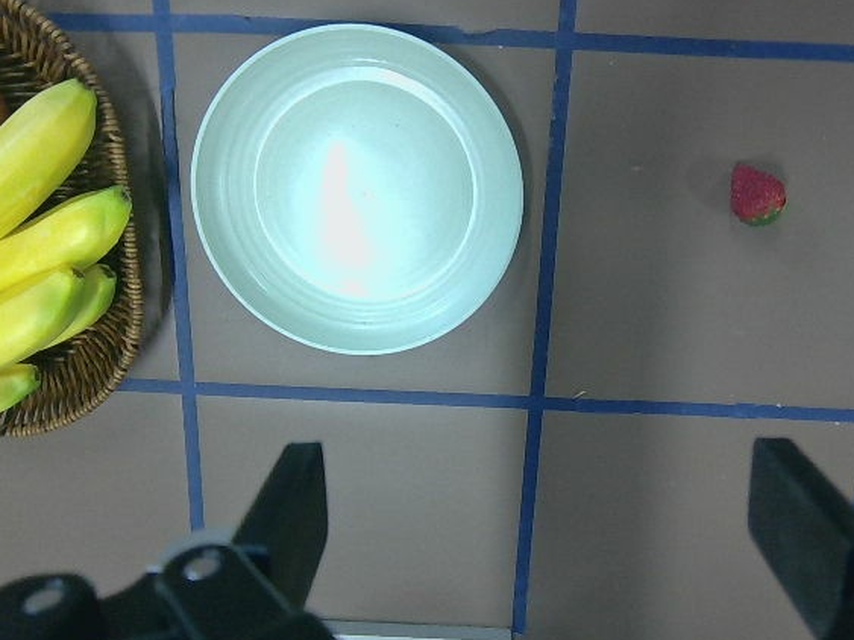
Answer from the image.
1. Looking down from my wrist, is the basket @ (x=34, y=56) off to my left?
yes
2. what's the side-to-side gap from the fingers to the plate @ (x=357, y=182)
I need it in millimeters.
97 millimeters left, more or less.
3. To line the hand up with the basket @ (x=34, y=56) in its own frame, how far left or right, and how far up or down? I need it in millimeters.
It's 280 millimeters left and 115 millimeters up in the gripper's frame.
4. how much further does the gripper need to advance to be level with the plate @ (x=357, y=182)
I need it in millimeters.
Close to 292 millimeters.
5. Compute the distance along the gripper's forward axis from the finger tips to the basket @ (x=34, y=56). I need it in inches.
10.8 inches forward.
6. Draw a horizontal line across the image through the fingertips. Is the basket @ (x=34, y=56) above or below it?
The basket @ (x=34, y=56) appears above the fingertips in the image.
